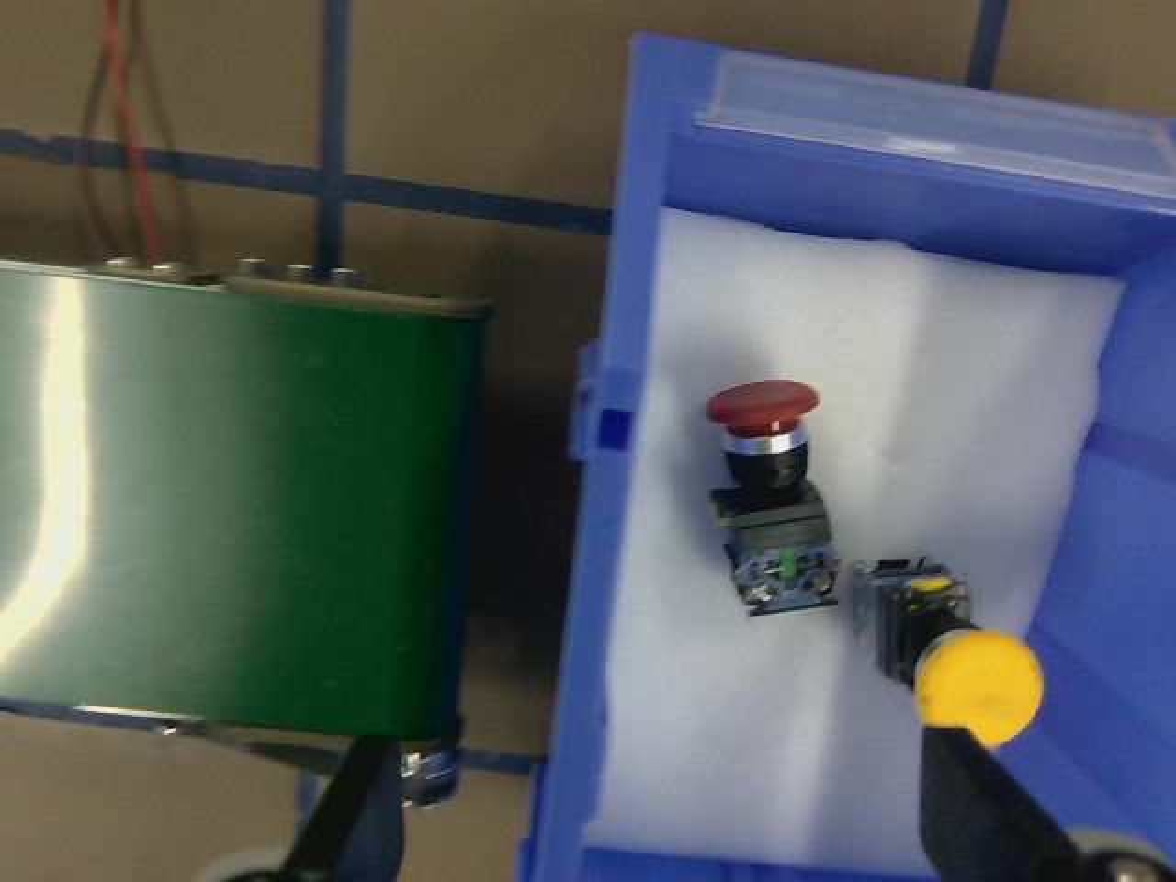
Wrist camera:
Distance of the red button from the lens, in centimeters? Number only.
28
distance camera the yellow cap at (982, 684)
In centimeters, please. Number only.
26
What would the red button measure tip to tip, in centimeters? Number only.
4
